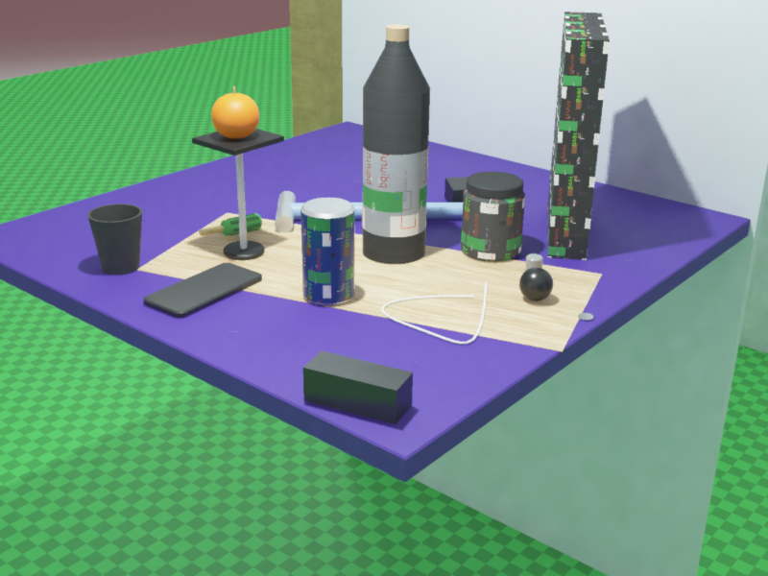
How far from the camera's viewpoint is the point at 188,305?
3.989 feet

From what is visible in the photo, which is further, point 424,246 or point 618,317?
point 424,246

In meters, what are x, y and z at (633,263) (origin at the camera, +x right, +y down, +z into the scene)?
(0.344, -0.034, 1.374)

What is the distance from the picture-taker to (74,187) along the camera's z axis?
13.108 ft

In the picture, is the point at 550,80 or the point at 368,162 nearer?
the point at 368,162

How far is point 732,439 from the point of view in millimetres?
2398

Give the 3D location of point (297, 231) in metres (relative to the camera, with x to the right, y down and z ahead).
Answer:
(-0.128, -0.083, 1.464)

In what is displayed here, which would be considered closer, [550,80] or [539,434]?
[550,80]

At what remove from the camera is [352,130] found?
1961 mm

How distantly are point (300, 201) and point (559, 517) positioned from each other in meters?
0.87

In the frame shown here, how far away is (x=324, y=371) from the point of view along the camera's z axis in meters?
1.01

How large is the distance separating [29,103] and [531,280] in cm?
454.7

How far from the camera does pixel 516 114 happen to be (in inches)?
69.03

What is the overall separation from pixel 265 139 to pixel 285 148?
0.54 m

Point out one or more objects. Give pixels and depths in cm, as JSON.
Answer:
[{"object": "can", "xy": [328, 251], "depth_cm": 120.3}, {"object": "cup", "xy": [117, 237], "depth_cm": 128.7}]

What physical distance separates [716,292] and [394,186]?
62.2 cm

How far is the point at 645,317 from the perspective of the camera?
5.622 ft

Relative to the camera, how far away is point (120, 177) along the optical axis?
4122mm
